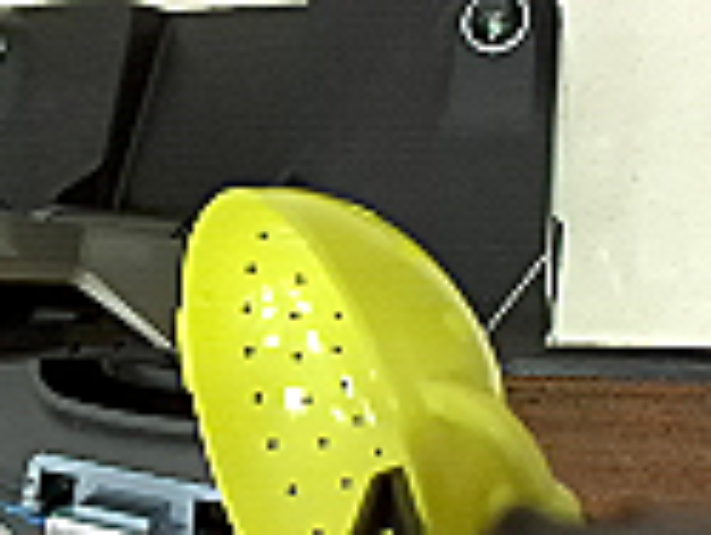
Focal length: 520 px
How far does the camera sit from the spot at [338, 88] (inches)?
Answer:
17.7 in
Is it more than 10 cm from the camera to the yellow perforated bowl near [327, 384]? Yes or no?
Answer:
Yes
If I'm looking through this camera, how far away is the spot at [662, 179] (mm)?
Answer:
640 mm
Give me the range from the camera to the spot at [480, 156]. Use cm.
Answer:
41.0 cm
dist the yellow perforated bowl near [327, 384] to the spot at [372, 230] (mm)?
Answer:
76 mm
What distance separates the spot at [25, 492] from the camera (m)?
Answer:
0.460 m
